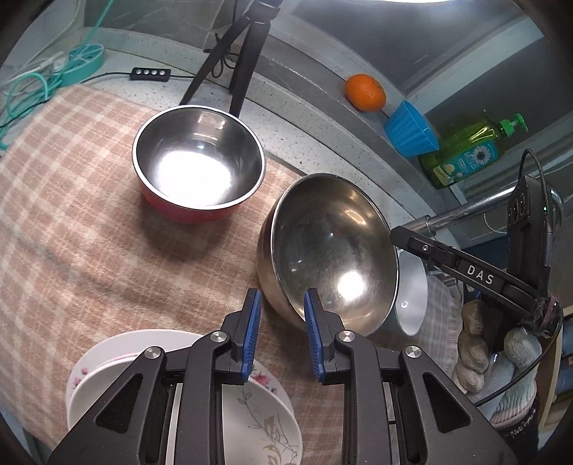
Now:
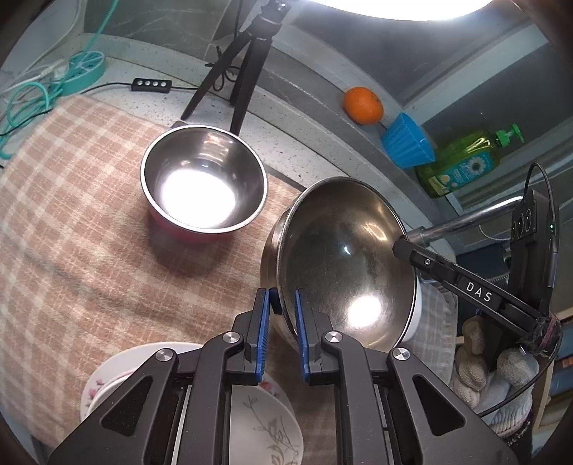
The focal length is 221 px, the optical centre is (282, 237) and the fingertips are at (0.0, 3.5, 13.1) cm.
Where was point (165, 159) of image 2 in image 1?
[160, 139]
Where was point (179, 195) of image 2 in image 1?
[174, 174]
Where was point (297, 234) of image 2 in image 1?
[287, 224]
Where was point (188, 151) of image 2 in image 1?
[183, 132]
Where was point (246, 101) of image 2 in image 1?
[245, 85]
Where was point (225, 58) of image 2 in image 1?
[223, 43]
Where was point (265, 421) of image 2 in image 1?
[261, 418]
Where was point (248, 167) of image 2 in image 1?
[245, 146]
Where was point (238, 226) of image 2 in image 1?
[234, 203]
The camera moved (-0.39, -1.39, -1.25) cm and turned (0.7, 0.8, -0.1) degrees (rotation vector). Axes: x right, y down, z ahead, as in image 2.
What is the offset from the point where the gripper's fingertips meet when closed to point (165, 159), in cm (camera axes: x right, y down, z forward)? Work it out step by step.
Match in image 1: (160, 139)
Lens distortion: too large to triangulate
Depth ≈ 16.9 cm
Right of the camera ≈ -10.5 cm
Down from the camera ≈ -7.0 cm
From the fingertips = (right, down, depth) - fingertips = (-10.5, -7.0, 16.9) - (0.0, 3.5, 13.1) = (-10.5, -10.5, 3.8) cm
Would closing now pinch that exact spot? no
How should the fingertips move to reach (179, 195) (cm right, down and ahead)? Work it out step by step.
Match in image 1: (174, 174)
Lens distortion: too large to triangulate
Depth ≈ 19.5 cm
Right of the camera ≈ -10.0 cm
Down from the camera ≈ -4.1 cm
From the fingertips = (right, down, depth) - fingertips = (-10.0, -4.1, 19.5) - (0.0, 3.5, 13.1) = (-10.0, -7.6, 6.4) cm
Would closing now pinch that exact spot? no
